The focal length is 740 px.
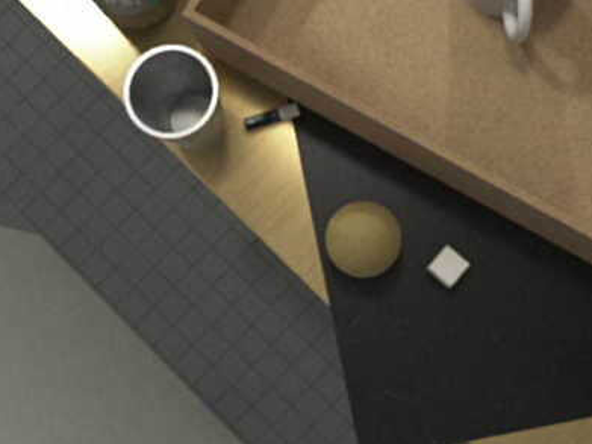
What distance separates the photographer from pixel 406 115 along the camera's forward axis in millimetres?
590

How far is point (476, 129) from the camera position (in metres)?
0.585

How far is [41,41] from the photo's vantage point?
156.0cm

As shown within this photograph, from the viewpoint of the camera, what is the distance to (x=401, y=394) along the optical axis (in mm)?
568

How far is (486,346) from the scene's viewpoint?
22.33 inches

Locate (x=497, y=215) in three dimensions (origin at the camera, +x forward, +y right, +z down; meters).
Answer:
(0.578, 0.157, -0.005)

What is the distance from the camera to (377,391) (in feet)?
1.869

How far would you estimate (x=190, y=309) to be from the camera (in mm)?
1471

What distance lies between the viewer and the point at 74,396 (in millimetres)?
981

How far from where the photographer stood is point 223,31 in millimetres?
535
